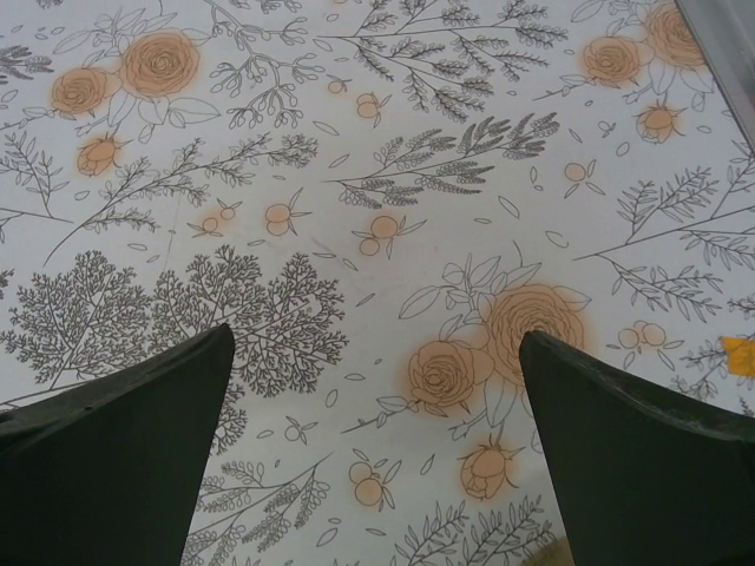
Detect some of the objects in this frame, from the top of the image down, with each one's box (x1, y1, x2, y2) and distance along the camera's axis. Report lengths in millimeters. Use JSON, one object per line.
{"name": "beige round object", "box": [357, 101, 379, 118], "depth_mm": 219}
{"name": "beige round object", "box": [564, 163, 586, 183], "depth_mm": 208}
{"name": "beige round object", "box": [265, 204, 290, 223], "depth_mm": 206}
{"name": "beige round object", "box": [370, 216, 399, 238], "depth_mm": 203}
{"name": "beige round object", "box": [202, 217, 218, 232], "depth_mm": 206}
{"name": "beige round object", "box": [267, 222, 289, 236], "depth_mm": 204}
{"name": "beige round object", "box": [359, 238, 380, 256], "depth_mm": 201}
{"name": "beige round object", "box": [642, 323, 667, 347], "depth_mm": 188}
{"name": "beige round object", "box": [618, 329, 639, 349], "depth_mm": 188}
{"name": "beige round object", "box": [349, 462, 373, 485], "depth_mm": 177}
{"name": "beige round object", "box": [355, 479, 382, 506], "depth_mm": 175}

